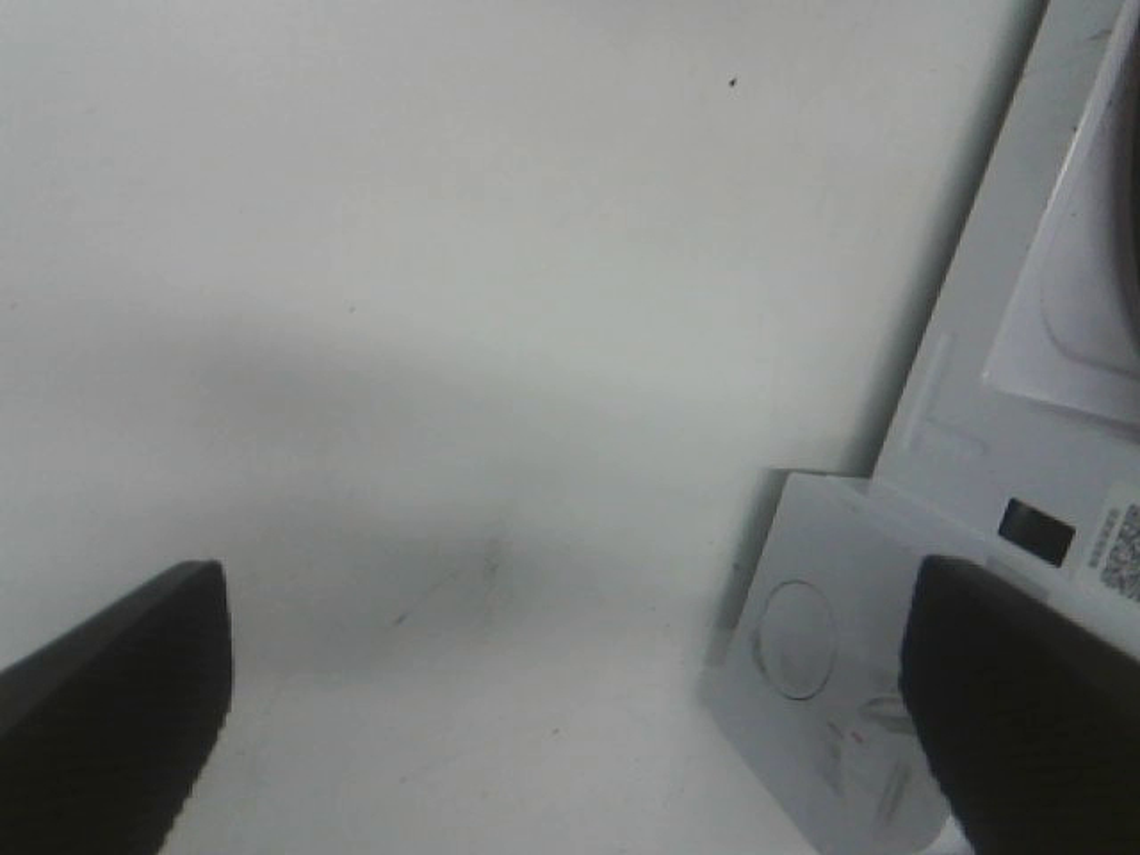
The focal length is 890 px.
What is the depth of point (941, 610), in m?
0.111
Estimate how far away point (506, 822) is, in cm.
32.0
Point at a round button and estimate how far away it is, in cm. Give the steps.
Pixel: (793, 642)
Opposite edges: (795, 581), (795, 699)
Apparent size = 699 - 581 = 118 px
Real size: about 3.6 cm
Distance = focal length * real size / apparent size = 890 * 3.6 / 118 = 27.2 cm
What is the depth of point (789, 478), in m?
0.300
